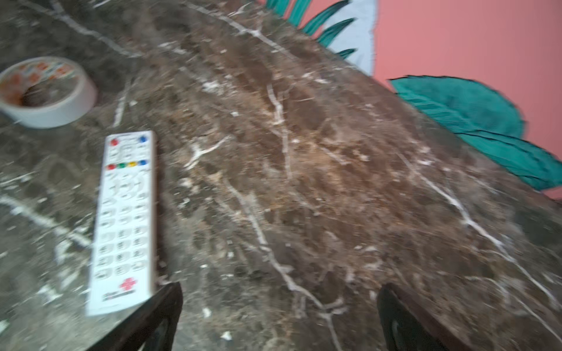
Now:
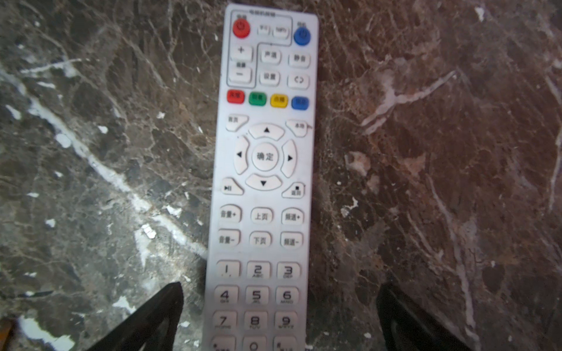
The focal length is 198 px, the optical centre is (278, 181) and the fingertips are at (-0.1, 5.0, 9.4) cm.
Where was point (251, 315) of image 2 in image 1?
[118, 255]
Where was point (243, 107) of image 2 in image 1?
[114, 170]
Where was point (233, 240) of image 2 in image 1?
[108, 223]
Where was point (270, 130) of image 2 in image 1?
[128, 175]
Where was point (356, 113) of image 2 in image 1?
[181, 162]
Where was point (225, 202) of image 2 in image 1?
[104, 208]
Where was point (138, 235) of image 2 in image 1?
[57, 248]
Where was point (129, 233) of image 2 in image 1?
[52, 248]
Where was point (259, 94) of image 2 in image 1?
[122, 163]
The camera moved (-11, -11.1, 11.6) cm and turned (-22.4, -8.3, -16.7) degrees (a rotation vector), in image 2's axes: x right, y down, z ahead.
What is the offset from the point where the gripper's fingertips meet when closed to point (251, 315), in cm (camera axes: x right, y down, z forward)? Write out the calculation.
Same point in image 1: (118, 255)
Lens distortion: small
With the camera's turn undone = (118, 255) rotated by (22.4, 8.3, 16.7) degrees = (161, 133)
Disparity in y = 133 − 315 = -182 px
Pixels from centre = 133 − 181 = -48 px
Depth = (focal length × move down − pixels from centre × move ahead) / disparity = (198 × (-11.1) − (-48) × 11.6) / (-182) = (-2197.8 − (-556.8)) / (-182) = -1641 / (-182) = 9.0 cm
Right of the camera ≈ -1.3 cm
Down from the camera ≈ 5.7 cm
From the fingertips = (right, down, depth) − fingertips = (-1.3, 5.7, 9.0) − (-0.1, 5.0, 9.4) = (-1.2, 0.7, -0.4) cm
Is that point where the fingertips would close? yes
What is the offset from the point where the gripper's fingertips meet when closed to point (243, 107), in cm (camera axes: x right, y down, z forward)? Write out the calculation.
Same point in image 1: (114, 170)
Lens distortion: small
With the camera's turn undone = (114, 170) rotated by (22.4, 8.3, 16.7) degrees = (159, 46)
Disparity in x = 159 − 243 = -84 px
Pixels from centre = 159 − 278 = -119 px
Depth = (focal length × move right − pixels from centre × move ahead) / disparity = (198 × (-11) − (-119) × 11.6) / (-84) = (-2178 − (-1380.4)) / (-84) = -797.6 / (-84) = 9.5 cm
Right of the camera ≈ -1.7 cm
Down from the camera ≈ -3.4 cm
From the fingertips = (right, down, depth) − fingertips = (-1.7, -3.4, 9.5) − (-0.1, 5.0, 9.4) = (-1.6, -8.4, 0.1) cm
Is that point where the fingertips would close? no
